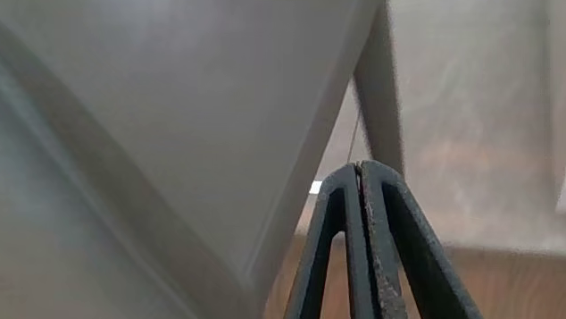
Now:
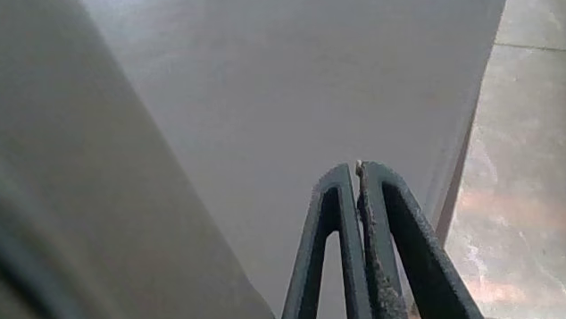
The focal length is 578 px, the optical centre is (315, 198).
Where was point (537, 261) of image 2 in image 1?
[516, 197]
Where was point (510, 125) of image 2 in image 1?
[492, 92]
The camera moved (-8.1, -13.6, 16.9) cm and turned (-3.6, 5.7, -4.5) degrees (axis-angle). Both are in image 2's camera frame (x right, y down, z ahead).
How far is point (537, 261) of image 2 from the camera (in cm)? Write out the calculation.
Same point in image 1: (516, 197)
Lens distortion: small
Without the rotation = (516, 197) rotated by (3.6, -5.7, 4.5) degrees = (455, 174)
Disparity in y = 174 - 261 = -87 px
Pixels from centre = 174 - 198 = -24 px
Depth = (focal length * move down - pixels from centre * move ahead) / disparity = (578 * (-13.6) - (-24) * 16.9) / (-87) = (-7860.8 - (-405.6)) / (-87) = -7455.2 / (-87) = 85.7 cm
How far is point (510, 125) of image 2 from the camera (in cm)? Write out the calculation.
Same point in image 1: (492, 92)
Lens distortion: small
Without the rotation = (492, 92) rotated by (3.6, -5.7, 4.5) degrees = (442, 69)
Disparity in x = 442 - 510 = -68 px
Pixels from centre = 442 - 315 = 127 px
Depth = (focal length * move right - pixels from centre * move ahead) / disparity = (578 * (-8.1) - 127 * 16.9) / (-68) = (-4681.8 - 2146.3) / (-68) = -6828.1 / (-68) = 100.4 cm
